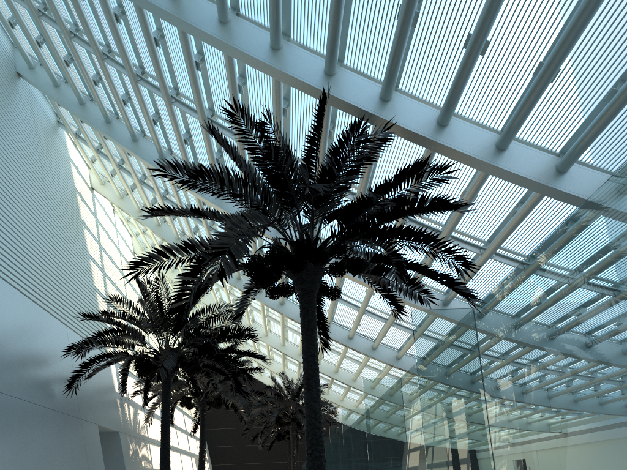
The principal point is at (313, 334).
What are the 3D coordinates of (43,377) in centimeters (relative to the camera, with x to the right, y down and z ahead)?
(-593, 96, 1171)

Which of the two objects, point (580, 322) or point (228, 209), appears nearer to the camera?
point (580, 322)

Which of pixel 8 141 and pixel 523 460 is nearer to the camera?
pixel 523 460

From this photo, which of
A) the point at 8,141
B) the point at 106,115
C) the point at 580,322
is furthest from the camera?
the point at 106,115

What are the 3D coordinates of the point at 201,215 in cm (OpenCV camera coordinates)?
(-164, -175, 783)

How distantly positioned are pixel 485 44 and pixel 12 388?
980 cm

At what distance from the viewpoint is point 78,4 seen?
1057 centimetres

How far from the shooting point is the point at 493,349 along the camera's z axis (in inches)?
154

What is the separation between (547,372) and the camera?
3.12 meters

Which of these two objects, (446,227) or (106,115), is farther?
(106,115)

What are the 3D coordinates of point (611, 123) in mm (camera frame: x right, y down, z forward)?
(15766, -11140, 28254)

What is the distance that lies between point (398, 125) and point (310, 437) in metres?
4.85

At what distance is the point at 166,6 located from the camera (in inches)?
335

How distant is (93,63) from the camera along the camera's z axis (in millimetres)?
13209

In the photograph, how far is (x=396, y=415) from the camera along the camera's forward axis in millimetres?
6881

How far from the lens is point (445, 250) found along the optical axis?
7776mm

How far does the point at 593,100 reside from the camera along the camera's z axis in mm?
29812

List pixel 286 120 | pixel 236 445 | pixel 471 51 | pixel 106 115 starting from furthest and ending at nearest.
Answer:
1. pixel 236 445
2. pixel 106 115
3. pixel 286 120
4. pixel 471 51

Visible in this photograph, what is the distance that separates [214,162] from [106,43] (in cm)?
339

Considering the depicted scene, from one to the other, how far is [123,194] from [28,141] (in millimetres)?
6295

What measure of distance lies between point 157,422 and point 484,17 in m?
19.7

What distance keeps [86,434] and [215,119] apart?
8.32m

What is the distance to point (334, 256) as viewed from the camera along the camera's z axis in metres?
7.53
